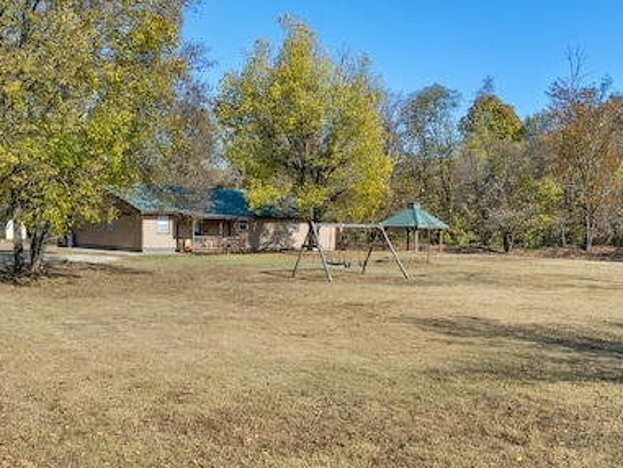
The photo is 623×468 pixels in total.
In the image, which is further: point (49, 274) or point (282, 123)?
point (282, 123)

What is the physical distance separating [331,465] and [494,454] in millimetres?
1365

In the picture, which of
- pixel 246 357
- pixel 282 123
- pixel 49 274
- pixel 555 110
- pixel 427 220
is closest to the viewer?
pixel 246 357

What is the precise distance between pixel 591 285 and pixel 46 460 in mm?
20095

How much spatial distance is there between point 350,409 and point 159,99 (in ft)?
49.9

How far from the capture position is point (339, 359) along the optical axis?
9196mm

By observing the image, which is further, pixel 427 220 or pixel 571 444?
pixel 427 220

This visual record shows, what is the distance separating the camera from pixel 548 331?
12052 mm

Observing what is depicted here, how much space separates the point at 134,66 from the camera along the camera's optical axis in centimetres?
1862

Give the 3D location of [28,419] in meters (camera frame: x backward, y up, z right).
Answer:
(-5.85, -1.71, -2.61)

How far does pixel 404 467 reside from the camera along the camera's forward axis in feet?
16.5

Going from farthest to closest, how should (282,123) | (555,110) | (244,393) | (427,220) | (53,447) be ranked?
1. (555,110)
2. (282,123)
3. (427,220)
4. (244,393)
5. (53,447)

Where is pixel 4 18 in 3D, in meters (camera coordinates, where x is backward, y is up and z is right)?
(-16.37, 5.61, -8.02)

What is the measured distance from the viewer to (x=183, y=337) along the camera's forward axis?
34.7ft

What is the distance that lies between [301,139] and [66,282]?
21.5 m

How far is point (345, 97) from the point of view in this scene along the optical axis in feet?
122

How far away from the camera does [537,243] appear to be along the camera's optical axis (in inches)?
1858

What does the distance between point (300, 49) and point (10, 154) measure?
24.6m

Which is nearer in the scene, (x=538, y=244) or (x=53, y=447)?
(x=53, y=447)

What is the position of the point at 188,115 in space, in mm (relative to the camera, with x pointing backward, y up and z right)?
(-30595, 5641, -5843)

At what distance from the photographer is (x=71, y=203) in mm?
16578

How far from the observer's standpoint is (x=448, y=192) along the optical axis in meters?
50.7

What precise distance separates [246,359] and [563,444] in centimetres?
445
